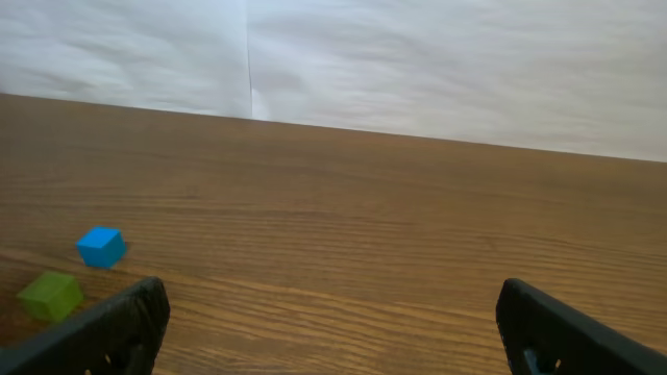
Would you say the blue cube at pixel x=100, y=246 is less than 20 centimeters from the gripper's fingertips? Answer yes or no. No
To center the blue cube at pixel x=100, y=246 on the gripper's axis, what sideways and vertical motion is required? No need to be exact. 9 inches left, then 5 inches down
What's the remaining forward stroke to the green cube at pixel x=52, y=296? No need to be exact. 4 inches
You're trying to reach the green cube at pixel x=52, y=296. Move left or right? Left
